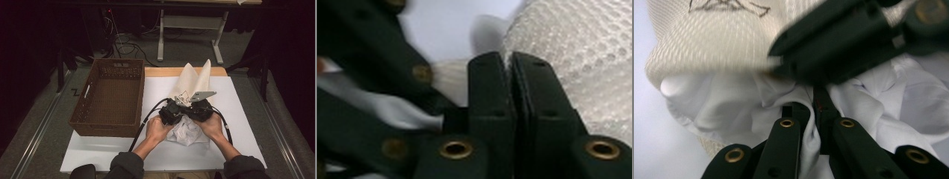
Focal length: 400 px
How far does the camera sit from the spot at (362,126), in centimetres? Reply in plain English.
The depth is 9.9 cm.
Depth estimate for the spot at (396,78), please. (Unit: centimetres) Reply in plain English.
Roughly 10.5 cm from the viewpoint.
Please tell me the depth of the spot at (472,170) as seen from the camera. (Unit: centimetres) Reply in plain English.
Maybe 6.5 cm.
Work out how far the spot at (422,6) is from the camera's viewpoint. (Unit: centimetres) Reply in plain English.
The depth is 27.1 cm.
